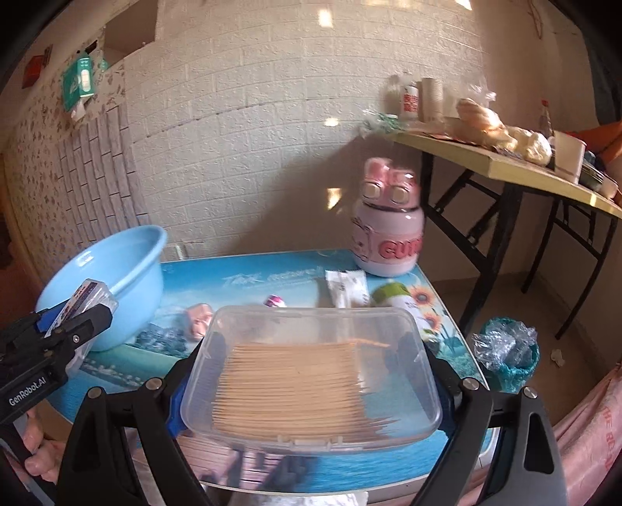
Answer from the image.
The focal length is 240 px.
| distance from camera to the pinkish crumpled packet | 9.4 inches |
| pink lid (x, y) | (390, 191) |
